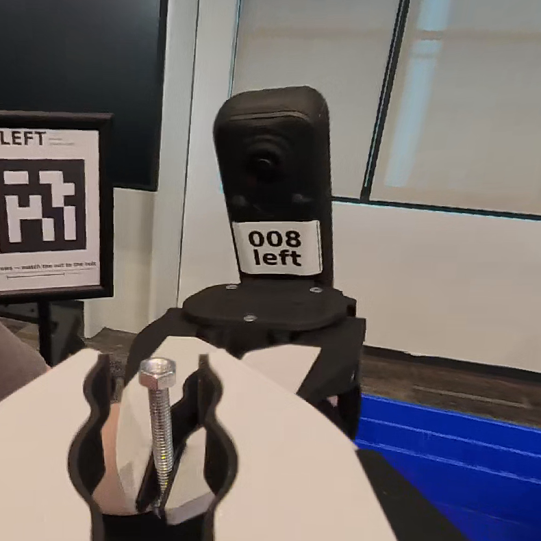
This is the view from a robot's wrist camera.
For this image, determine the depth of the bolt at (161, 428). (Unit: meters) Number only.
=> 0.15
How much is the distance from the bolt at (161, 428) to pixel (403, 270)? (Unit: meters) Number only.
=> 2.90
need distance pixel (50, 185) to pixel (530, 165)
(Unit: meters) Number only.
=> 2.50
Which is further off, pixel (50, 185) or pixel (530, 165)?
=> pixel (530, 165)
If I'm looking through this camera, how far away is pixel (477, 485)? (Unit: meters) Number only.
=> 0.58
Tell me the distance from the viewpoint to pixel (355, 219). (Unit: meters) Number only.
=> 2.95
